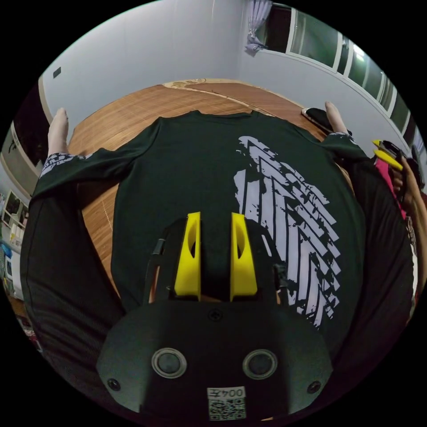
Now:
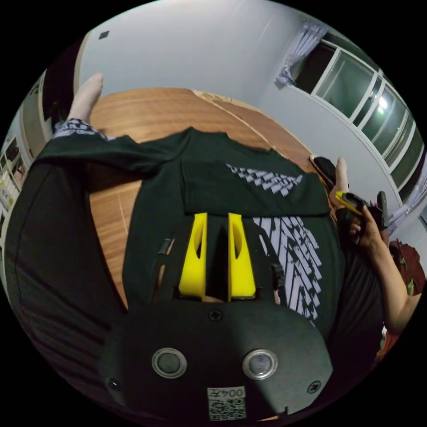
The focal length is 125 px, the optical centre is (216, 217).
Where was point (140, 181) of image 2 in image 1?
[118, 183]
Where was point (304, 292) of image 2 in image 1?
[316, 259]
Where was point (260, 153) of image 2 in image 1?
[240, 118]
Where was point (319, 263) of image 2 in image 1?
[332, 222]
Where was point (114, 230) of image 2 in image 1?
[104, 233]
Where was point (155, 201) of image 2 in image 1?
[131, 196]
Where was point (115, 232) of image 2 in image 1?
[104, 235]
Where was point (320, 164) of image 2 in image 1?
[315, 116]
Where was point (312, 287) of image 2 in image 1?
[328, 251]
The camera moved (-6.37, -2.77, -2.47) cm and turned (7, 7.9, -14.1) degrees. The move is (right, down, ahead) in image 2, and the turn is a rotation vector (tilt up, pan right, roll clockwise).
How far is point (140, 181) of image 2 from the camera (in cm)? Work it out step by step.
Match in image 1: (118, 183)
Lens distortion: too large to triangulate
Depth ≈ 22.6 cm
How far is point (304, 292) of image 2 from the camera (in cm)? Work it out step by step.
Match in image 1: (316, 259)
Lens distortion: too large to triangulate
Depth ≈ 20.8 cm
